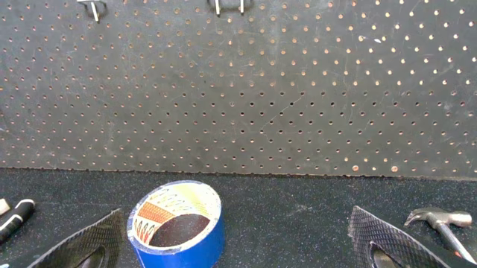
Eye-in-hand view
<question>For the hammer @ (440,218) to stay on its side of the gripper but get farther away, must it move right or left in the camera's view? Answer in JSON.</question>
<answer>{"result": "right"}</answer>
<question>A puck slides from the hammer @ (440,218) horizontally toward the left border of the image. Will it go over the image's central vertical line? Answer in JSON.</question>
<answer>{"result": "yes"}</answer>
